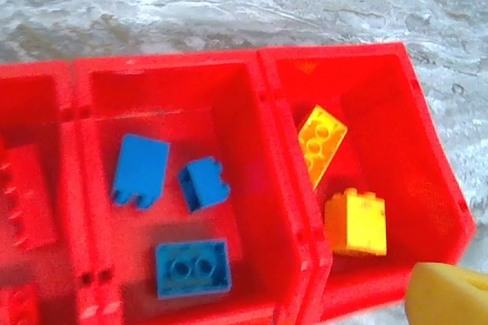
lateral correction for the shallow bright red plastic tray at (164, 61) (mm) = left 13
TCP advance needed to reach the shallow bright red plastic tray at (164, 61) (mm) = 190
